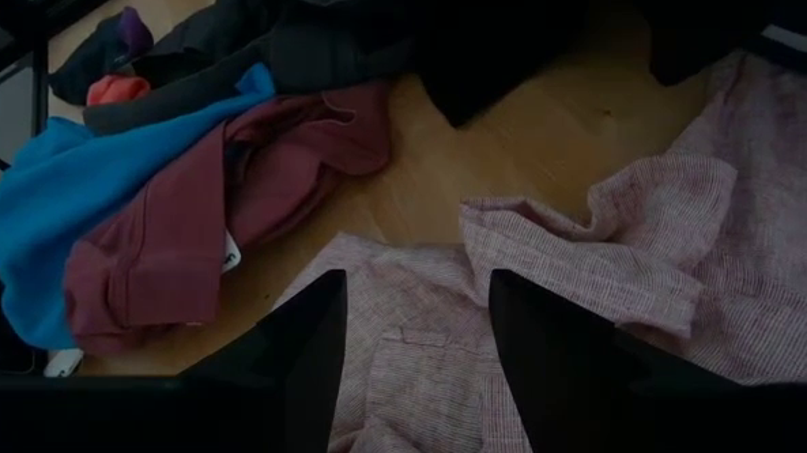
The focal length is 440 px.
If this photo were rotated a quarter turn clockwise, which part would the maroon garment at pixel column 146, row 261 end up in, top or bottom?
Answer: top
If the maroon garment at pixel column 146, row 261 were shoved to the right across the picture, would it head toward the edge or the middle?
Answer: the middle
